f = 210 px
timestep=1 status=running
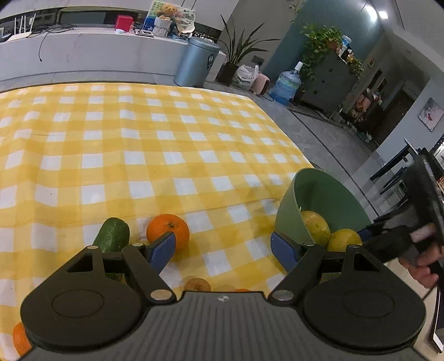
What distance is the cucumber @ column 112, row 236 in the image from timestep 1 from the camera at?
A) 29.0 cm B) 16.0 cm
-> B
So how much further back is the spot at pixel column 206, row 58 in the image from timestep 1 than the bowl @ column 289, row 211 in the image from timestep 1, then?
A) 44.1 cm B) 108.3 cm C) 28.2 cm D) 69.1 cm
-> B
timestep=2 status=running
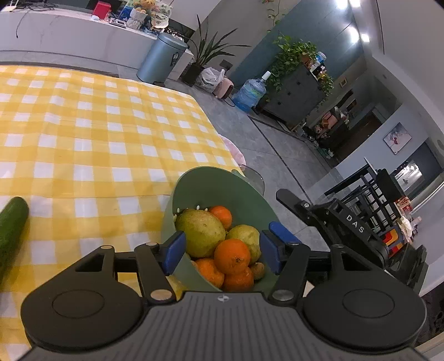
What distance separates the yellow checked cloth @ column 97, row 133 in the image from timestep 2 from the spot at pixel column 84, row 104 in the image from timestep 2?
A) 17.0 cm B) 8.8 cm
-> B
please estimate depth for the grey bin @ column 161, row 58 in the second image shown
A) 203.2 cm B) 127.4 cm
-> B
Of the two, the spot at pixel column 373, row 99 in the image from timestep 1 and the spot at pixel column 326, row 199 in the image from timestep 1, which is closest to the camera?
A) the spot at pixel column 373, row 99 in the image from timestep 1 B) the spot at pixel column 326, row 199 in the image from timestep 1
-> B
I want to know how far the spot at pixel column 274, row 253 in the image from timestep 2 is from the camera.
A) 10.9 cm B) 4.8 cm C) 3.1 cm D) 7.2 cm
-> A
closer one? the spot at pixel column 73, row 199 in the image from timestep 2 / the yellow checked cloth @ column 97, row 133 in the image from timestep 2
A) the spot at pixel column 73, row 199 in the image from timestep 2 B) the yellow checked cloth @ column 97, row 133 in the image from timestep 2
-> A
